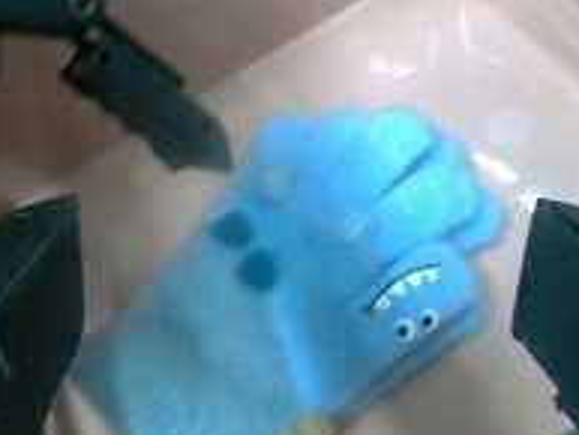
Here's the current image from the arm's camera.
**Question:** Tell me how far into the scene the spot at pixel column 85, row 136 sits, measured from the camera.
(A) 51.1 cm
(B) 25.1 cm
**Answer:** (B) 25.1 cm

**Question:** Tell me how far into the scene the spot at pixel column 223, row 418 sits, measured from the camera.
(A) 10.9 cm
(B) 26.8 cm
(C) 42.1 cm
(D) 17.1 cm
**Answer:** (D) 17.1 cm

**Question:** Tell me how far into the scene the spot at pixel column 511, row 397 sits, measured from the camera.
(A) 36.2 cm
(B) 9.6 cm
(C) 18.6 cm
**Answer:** (C) 18.6 cm

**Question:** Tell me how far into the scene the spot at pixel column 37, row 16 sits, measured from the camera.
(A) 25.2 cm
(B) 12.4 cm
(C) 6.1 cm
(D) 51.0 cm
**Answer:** (B) 12.4 cm

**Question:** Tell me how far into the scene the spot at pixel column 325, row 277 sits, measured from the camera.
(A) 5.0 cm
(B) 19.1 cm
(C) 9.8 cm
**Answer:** (B) 19.1 cm

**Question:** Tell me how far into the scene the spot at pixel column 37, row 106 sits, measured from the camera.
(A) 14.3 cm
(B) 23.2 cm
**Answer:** (B) 23.2 cm

